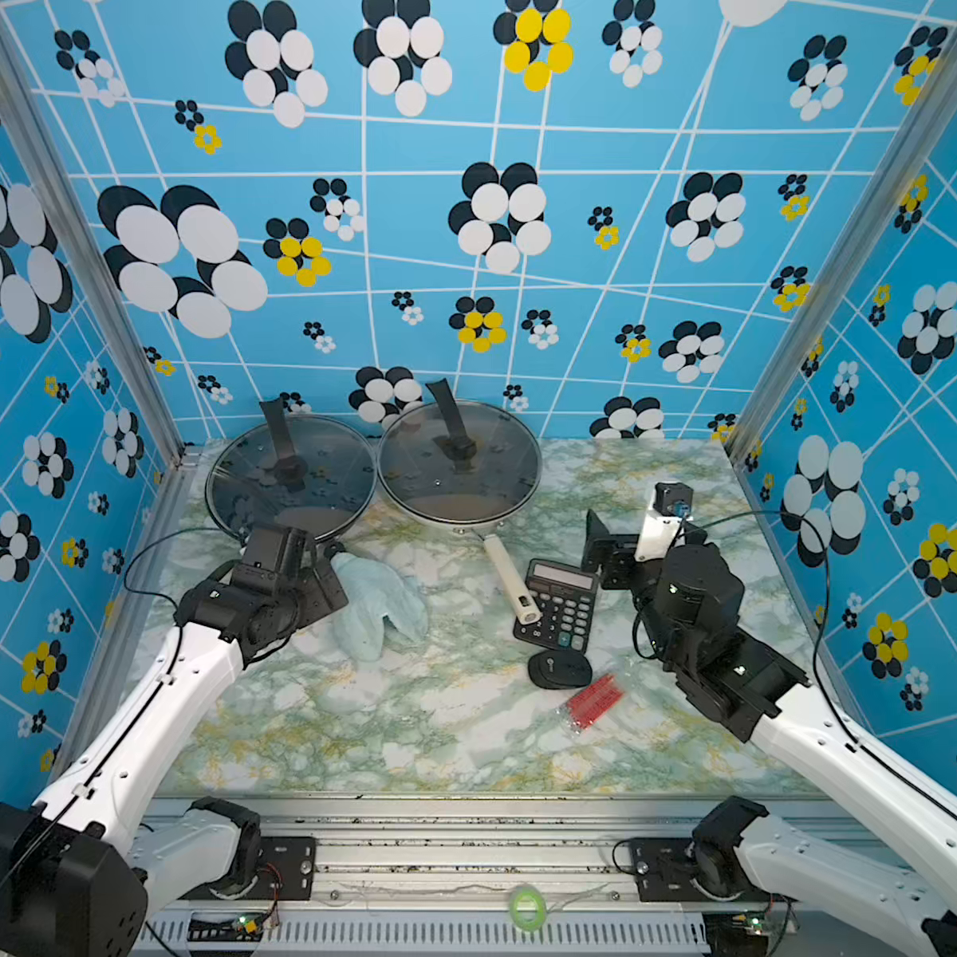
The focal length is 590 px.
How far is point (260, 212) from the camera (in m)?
0.900
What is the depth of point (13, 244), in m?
0.787
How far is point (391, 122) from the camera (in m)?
0.810
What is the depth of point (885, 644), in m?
0.873
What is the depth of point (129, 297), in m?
0.996
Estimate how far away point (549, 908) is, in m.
0.725
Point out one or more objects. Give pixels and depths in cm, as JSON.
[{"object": "black computer mouse", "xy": [546, 670], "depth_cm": 89.5}, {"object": "red items in bag", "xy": [594, 702], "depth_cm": 88.4}, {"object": "green tape roll", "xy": [528, 907], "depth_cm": 73.2}, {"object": "right green circuit board", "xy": [731, 931], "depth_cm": 71.3}]
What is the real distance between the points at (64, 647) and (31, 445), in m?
0.311
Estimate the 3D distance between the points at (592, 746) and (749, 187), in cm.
85.3
